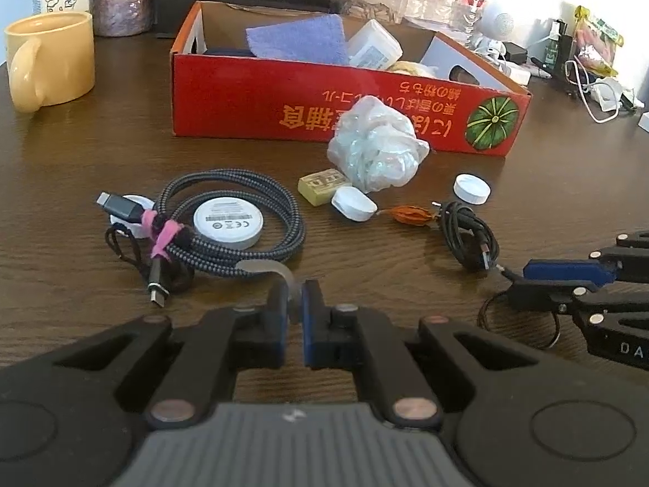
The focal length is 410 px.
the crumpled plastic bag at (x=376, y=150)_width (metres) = 0.065
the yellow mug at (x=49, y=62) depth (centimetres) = 32.5
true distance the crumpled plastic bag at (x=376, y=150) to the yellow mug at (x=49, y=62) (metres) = 0.303
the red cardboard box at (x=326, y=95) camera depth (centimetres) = 32.2
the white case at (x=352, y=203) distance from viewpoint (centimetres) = 26.1
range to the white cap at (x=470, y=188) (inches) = 12.1
